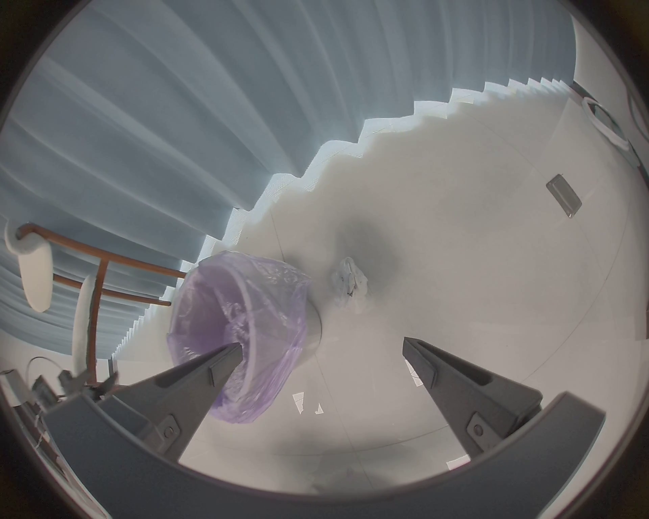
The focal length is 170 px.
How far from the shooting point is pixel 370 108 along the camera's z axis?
1.404ft

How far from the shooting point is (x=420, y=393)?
258mm

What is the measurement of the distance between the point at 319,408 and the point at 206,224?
64.5cm

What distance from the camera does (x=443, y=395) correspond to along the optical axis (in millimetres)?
55

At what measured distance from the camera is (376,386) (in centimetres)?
29.6

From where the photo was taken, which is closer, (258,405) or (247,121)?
(258,405)

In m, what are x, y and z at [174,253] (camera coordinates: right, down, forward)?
(-0.587, -0.025, 0.556)

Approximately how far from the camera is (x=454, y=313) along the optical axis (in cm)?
27.9

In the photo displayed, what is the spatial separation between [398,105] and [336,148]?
0.242m

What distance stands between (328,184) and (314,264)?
238 millimetres

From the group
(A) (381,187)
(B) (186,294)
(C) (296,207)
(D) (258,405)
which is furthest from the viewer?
(C) (296,207)

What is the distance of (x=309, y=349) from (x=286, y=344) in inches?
8.36

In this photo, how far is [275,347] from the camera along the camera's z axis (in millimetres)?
187

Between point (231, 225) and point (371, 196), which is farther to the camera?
point (231, 225)

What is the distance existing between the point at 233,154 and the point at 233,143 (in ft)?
0.113

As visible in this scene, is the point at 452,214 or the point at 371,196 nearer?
the point at 452,214

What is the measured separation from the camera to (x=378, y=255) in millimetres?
375

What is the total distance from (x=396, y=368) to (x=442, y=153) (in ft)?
1.735

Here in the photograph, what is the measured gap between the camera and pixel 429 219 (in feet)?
1.138

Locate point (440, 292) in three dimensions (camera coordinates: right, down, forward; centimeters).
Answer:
(22.9, 6.4, 30.1)

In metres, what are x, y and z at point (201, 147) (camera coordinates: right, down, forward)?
(-0.314, -0.288, 0.342)

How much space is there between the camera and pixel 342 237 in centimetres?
42.3

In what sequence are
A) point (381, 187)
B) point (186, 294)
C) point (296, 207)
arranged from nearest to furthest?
point (186, 294)
point (381, 187)
point (296, 207)
